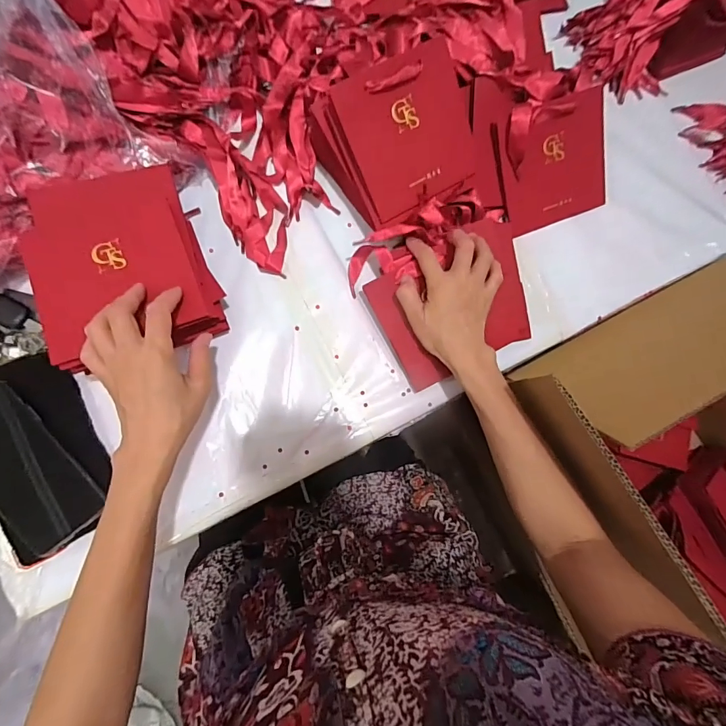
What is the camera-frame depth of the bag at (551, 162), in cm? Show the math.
Edges: (600, 86), (514, 237)
True span across the view ≈ 21.6 cm
Span in the image = √((600 - 514)² + (237 - 86)²) = 174 px
Focal length ≈ 410 px
Distance from the camera = focal length × true span / span in the image = 410 × 21.6 / 174 = 50.9 cm
